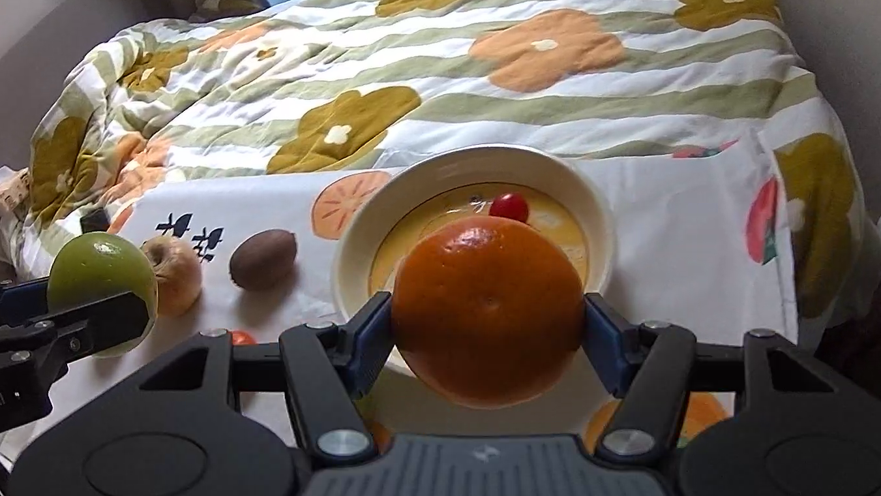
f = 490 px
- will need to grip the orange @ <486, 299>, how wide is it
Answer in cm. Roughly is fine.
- 5cm
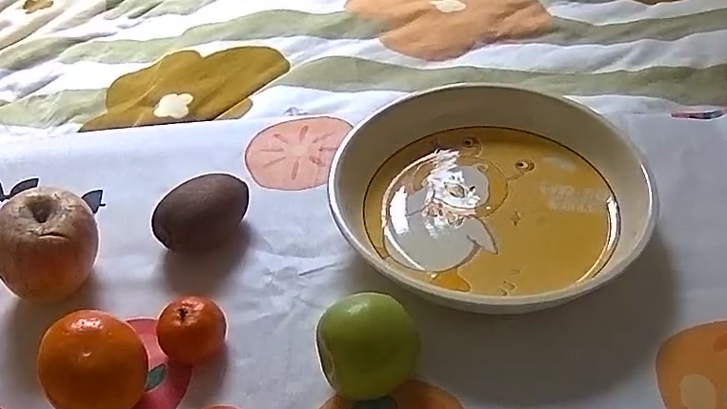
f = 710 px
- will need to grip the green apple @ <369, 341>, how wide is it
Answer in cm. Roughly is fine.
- 5cm
